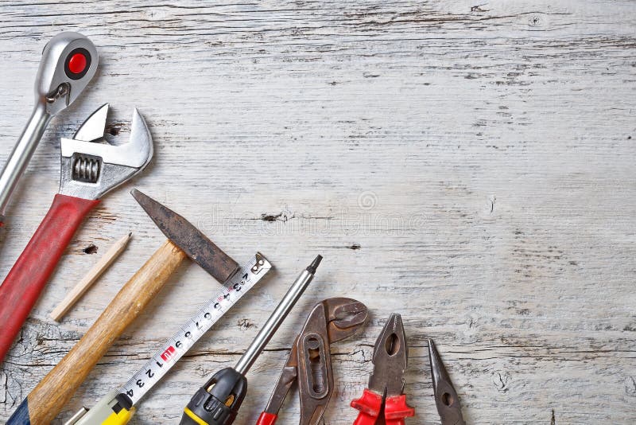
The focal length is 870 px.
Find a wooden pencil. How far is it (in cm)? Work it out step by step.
Pixel: (91, 277)
Edge pixels: (52, 318), (132, 232)
Apparent size = sqrt((132 - 52)^2 + (318 - 232)^2) = 117 px
Actual size ≈ 9.6 cm
Distance = focal length * actual size / apparent size = 870 * 9.6 / 117 = 71.4 cm
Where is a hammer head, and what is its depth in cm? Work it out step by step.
Pixel: (188, 239)
Edge pixels: (132, 190), (231, 275)
Apparent size = sqrt((231 - 132)^2 + (275 - 190)^2) = 130 px
Actual size ≈ 10.5 cm
Distance = focal length * actual size / apparent size = 870 * 10.5 / 130 = 70.3 cm
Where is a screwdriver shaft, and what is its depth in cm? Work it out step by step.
Pixel: (277, 317)
Edge pixels: (238, 372), (320, 257)
Apparent size = sqrt((320 - 238)^2 + (372 - 257)^2) = 141 px
Actual size ≈ 11.2 cm
Distance = focal length * actual size / apparent size = 870 * 11.2 / 141 = 69.1 cm
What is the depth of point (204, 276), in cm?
72.1
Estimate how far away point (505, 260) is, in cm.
72.6
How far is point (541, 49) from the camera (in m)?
0.736
